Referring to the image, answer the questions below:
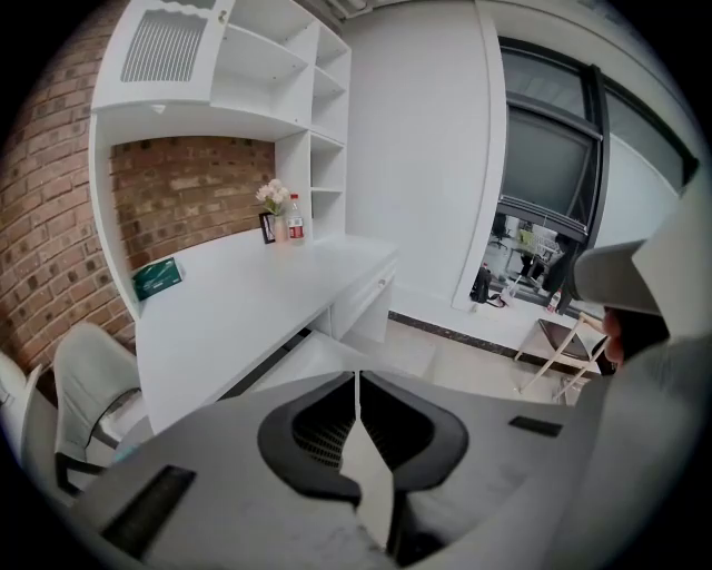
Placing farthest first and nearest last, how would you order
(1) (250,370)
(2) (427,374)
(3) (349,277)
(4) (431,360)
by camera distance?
(4) (431,360) > (2) (427,374) > (3) (349,277) > (1) (250,370)

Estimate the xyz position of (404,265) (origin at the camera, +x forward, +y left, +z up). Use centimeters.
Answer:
(121.6, -35.7, 13.5)

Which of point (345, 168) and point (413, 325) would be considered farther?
point (413, 325)

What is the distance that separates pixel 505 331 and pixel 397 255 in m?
1.090

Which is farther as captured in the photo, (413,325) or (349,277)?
(413,325)

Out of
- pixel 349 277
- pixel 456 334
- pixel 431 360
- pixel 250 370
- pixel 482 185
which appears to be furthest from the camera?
pixel 456 334

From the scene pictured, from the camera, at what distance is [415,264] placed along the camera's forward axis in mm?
1178

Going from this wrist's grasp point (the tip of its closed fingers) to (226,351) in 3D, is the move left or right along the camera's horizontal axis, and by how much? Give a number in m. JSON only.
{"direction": "left", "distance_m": 0.222}

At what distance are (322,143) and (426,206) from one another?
28.36 inches

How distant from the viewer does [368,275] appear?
0.565 metres

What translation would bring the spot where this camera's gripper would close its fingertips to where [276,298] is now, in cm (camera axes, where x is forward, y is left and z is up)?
(26.0, 19.4, 1.8)

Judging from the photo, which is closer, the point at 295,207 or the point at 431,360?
the point at 295,207

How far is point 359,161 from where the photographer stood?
3.395 ft

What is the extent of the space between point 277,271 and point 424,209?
0.957 metres

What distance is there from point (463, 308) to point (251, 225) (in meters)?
1.480

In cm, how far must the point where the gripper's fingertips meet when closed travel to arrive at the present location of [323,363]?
39.2

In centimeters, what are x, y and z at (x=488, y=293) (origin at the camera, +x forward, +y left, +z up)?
(112.1, -104.4, -7.7)

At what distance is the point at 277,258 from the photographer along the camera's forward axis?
1.958 ft

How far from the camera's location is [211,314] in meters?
0.300

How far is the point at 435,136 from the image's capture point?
76.7cm

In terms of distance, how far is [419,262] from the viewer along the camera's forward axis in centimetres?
115.5

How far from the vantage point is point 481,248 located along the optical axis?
3.019ft

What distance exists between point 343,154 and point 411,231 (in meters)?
0.646

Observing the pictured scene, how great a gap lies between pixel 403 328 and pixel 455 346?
0.455m

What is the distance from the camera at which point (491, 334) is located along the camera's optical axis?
1.097m

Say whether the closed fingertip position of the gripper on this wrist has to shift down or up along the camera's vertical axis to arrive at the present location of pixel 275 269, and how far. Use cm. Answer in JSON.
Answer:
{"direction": "up", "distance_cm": 9.8}

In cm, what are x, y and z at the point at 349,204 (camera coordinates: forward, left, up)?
(120.5, 4.9, 60.4)
